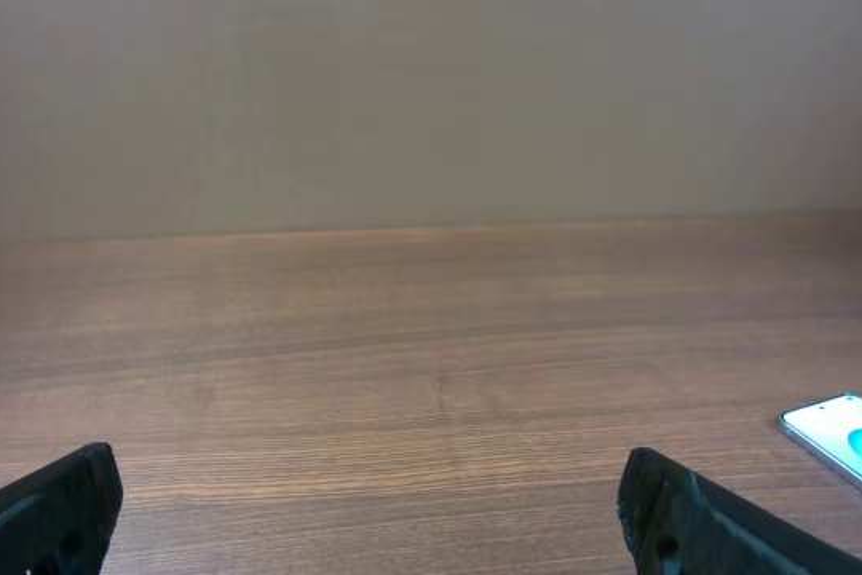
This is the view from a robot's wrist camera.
**Question:** How far off is the phone at pixel (x=837, y=425) from the hand's fingertips? (in mm) A rough figure will do.
**Answer:** ~379 millimetres.

